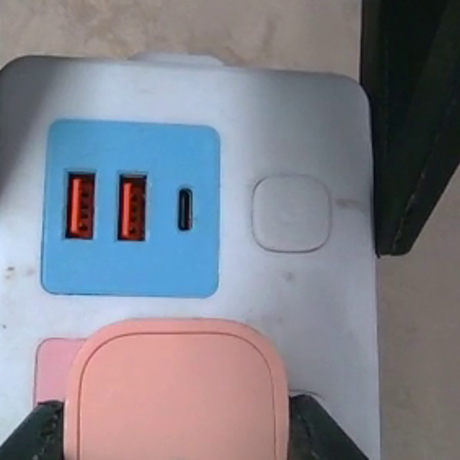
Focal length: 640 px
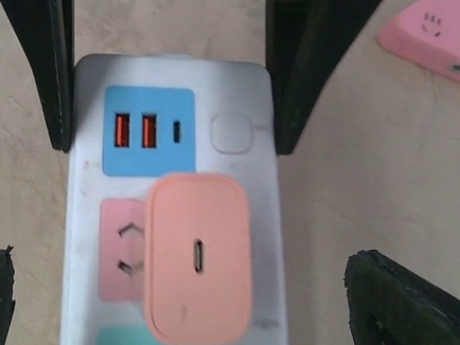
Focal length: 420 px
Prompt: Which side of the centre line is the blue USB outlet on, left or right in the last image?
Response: left

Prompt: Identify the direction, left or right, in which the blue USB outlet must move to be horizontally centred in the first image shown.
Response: right

